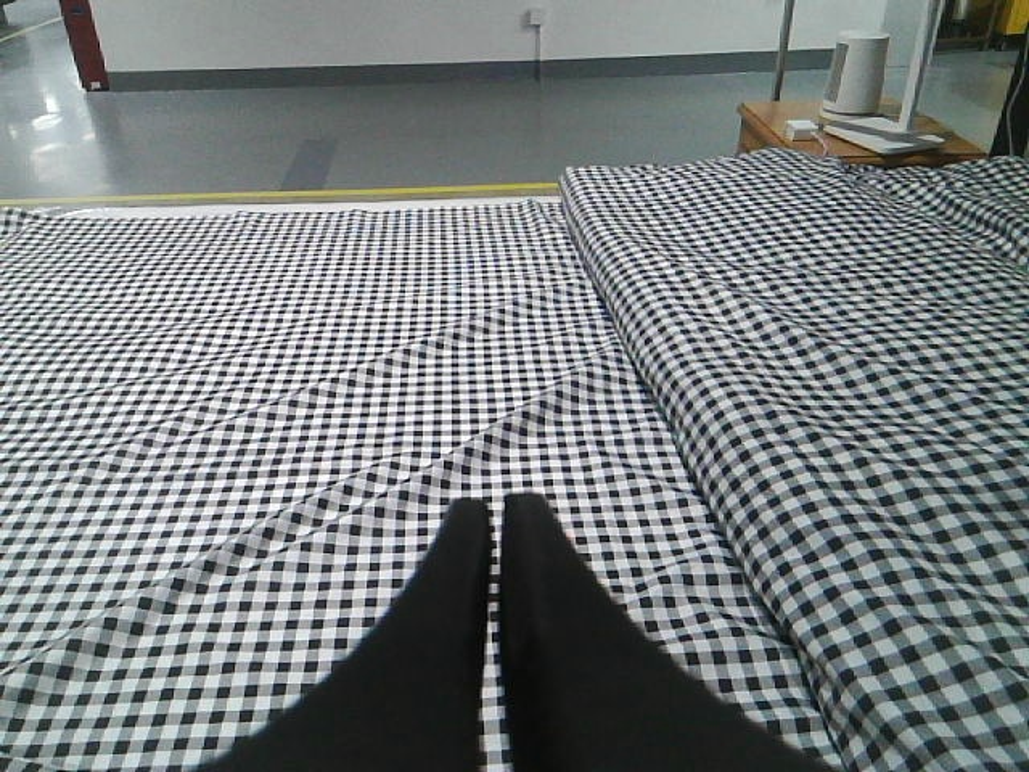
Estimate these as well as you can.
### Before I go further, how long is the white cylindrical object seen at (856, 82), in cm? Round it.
18

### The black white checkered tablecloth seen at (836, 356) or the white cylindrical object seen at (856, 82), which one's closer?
black white checkered tablecloth

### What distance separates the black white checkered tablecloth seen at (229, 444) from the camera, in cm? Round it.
86

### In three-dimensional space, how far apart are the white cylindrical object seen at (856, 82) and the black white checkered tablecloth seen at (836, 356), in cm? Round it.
130

